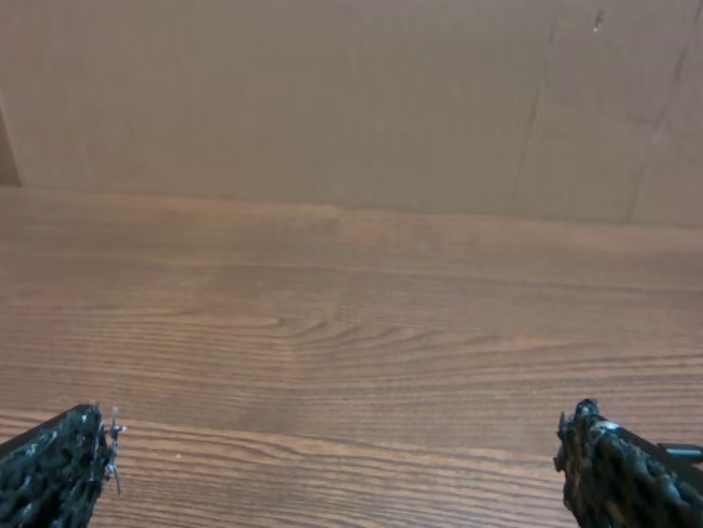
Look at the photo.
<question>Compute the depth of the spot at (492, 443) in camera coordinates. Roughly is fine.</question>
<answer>Roughly 303 millimeters.</answer>
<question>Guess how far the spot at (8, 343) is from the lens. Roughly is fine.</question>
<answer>Roughly 367 millimeters.</answer>
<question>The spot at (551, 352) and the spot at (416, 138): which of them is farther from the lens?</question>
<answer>The spot at (416, 138).</answer>
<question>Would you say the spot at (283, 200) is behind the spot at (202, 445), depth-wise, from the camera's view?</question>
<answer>Yes.</answer>
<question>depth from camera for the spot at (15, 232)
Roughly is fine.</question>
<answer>Roughly 532 millimeters.</answer>
